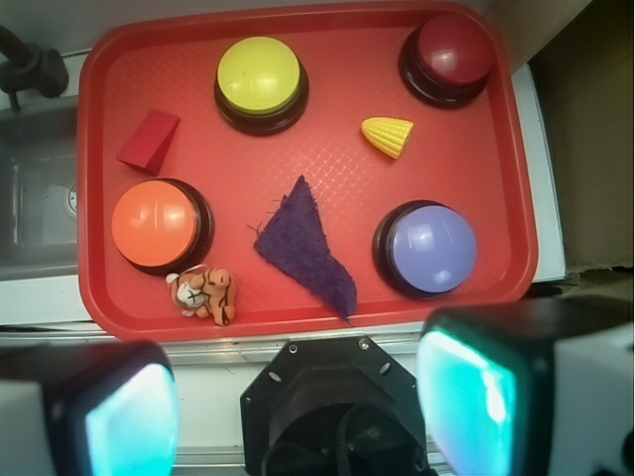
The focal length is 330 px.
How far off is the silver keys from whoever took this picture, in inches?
I can't find the silver keys in this picture.
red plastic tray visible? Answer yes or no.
yes
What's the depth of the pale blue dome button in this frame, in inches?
In camera coordinates, the pale blue dome button has a depth of 10.7 inches.
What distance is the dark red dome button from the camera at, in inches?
The dark red dome button has a depth from the camera of 11.3 inches.
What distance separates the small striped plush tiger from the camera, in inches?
Along the camera's viewing axis, the small striped plush tiger is 11.2 inches out.
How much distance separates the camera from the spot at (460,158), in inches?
Looking through the camera, the spot at (460,158) is about 12.3 inches away.
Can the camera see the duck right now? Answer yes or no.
no
